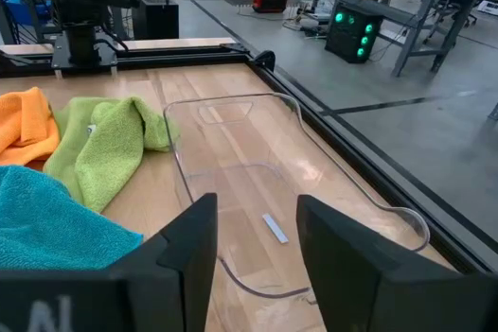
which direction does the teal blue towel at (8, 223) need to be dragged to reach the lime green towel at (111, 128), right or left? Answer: Right.
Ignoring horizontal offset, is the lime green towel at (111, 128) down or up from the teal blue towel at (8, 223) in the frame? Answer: Up.
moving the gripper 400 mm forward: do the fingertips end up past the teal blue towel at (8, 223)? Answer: Yep.
